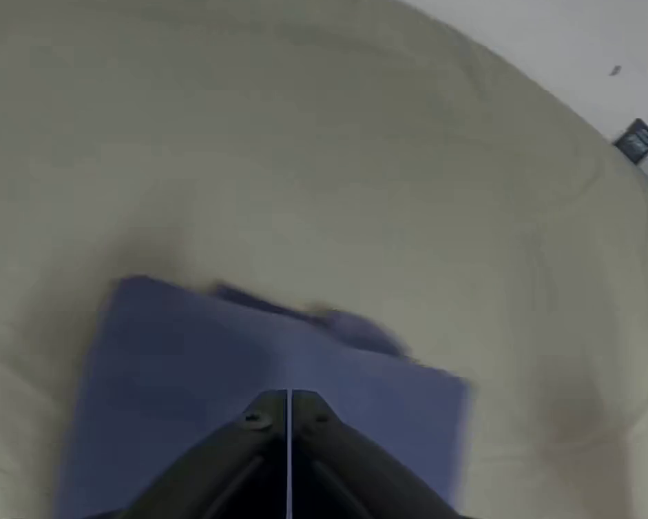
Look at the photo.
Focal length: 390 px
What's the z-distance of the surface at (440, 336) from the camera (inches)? Approximately 13.8 in.
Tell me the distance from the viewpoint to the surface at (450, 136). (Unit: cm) The camera is 57.3 cm from the surface at (450, 136).
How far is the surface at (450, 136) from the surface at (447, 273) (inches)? 10.9 in
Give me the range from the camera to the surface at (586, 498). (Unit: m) Somewhere near 0.361 m.
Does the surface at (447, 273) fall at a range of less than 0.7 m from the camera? Yes.
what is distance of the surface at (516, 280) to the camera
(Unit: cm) Maybe 47.2 cm.
